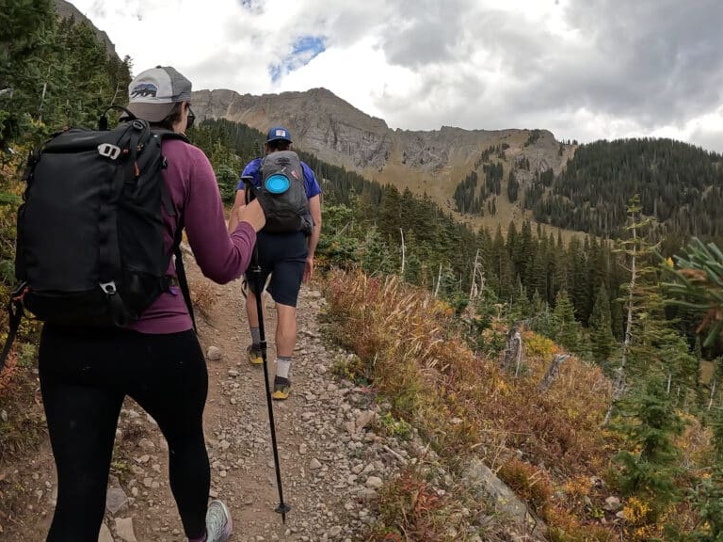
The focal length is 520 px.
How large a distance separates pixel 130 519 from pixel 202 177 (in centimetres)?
285

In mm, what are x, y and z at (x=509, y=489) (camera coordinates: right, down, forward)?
(1482, 2206, 5321)

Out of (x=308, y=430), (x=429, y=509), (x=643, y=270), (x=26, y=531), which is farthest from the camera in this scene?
(x=643, y=270)

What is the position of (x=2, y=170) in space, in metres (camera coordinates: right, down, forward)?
(-4.37, -1.22, 6.00)

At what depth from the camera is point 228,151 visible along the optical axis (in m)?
50.5

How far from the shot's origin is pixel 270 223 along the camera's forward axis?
4.73 metres

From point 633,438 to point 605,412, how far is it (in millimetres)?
4921

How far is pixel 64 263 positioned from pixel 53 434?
770mm

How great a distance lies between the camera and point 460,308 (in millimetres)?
18002

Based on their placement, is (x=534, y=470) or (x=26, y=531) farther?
(x=534, y=470)

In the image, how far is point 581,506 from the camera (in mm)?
6372

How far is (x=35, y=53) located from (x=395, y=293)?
5.81 meters

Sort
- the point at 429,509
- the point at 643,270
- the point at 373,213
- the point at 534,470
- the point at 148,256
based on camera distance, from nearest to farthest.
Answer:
the point at 148,256 → the point at 429,509 → the point at 534,470 → the point at 643,270 → the point at 373,213

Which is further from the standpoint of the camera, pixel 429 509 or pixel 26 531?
pixel 429 509

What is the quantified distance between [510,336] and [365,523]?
822cm

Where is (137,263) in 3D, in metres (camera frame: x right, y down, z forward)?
(-0.89, -0.03, 1.99)

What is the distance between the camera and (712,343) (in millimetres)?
1218

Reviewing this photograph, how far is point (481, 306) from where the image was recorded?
60.6 ft

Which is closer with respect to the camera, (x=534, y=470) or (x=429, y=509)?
(x=429, y=509)

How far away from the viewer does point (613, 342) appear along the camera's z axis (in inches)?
2296

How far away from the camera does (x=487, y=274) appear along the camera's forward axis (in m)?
74.0

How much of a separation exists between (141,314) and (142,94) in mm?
1086

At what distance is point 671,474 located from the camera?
268 inches
